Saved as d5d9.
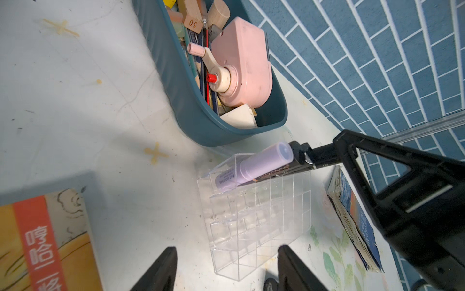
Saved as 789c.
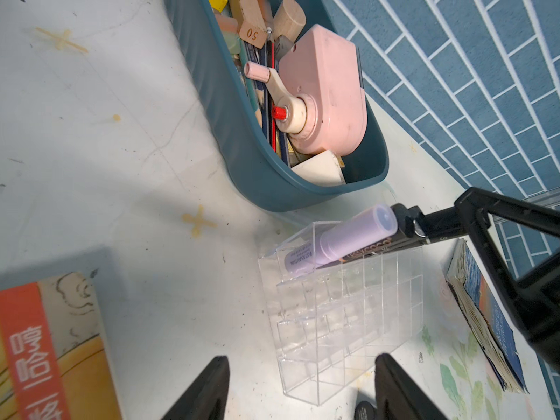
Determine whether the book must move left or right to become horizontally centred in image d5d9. left
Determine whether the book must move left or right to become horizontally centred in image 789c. left
